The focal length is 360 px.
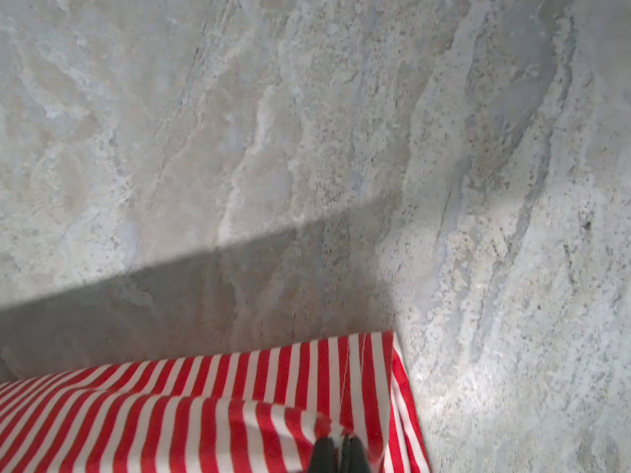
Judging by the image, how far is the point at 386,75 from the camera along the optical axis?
0.147 metres

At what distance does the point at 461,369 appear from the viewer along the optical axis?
0.517 ft

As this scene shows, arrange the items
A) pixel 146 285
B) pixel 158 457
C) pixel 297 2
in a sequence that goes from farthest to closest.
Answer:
1. pixel 146 285
2. pixel 297 2
3. pixel 158 457

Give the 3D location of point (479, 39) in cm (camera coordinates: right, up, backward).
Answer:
(6.4, 7.1, -14.1)

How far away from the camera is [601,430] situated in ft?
0.505

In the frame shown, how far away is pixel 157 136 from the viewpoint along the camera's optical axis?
0.159 metres

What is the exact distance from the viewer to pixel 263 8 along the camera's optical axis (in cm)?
14.9

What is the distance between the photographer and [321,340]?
15.7cm

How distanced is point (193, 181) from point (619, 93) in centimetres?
17.4

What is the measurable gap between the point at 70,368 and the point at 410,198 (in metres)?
0.178

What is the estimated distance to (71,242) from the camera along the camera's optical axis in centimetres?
17.0

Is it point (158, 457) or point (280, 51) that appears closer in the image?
point (158, 457)

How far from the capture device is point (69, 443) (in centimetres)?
14.0

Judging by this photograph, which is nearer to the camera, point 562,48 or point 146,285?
point 562,48

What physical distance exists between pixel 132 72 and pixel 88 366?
0.129m

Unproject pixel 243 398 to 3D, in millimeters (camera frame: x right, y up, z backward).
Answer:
(-28, -59, -140)

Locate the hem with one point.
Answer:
[387,379]

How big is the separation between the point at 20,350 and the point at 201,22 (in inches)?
6.62
